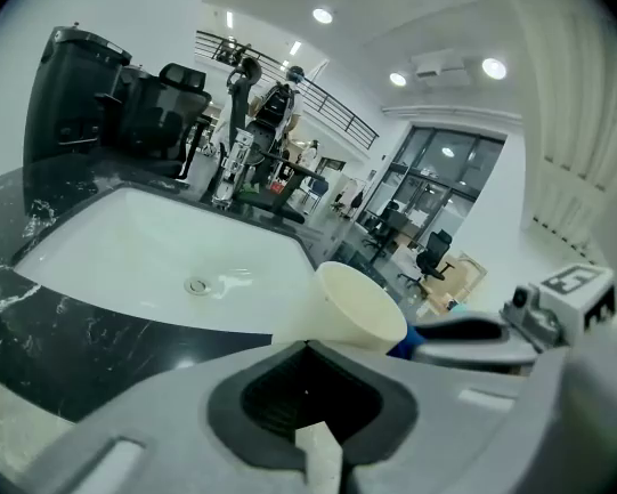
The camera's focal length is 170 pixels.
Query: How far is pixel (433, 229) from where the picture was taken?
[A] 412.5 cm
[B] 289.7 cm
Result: A
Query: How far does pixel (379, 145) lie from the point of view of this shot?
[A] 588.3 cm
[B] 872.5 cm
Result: A
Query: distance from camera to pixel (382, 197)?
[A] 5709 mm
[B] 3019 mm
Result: A
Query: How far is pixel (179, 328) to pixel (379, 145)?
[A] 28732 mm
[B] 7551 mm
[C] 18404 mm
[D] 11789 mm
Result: B
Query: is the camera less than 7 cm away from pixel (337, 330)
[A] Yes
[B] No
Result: B
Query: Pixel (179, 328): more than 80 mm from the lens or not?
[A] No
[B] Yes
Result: B
